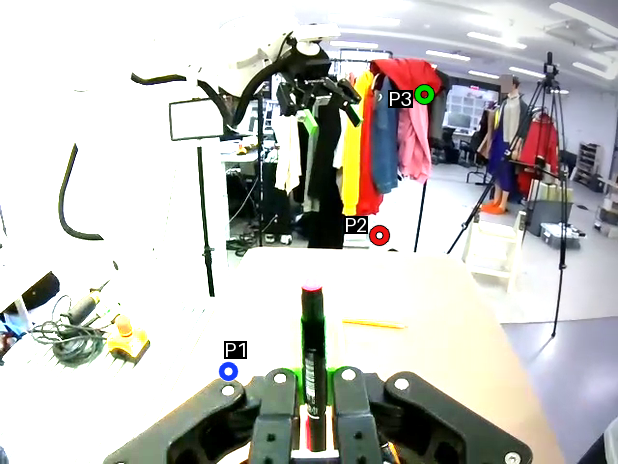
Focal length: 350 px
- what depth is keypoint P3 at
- I'd say 1.72 m.
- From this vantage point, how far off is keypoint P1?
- Its depth is about 0.55 m.
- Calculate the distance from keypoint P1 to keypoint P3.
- Somewhere around 1.73 m.
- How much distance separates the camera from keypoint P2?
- It's roughly 3.40 m from the lens.
